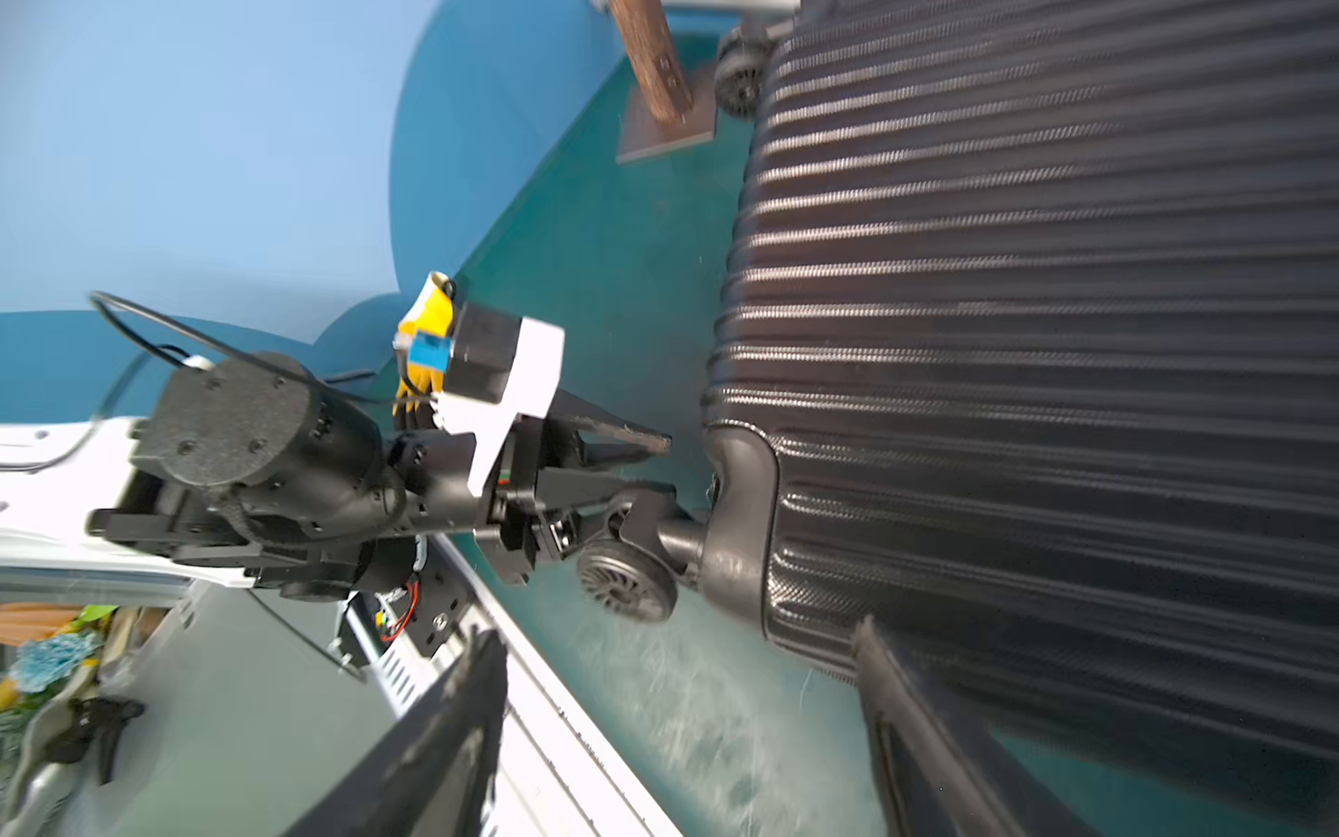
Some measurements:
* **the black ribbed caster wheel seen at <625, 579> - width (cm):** 5.2
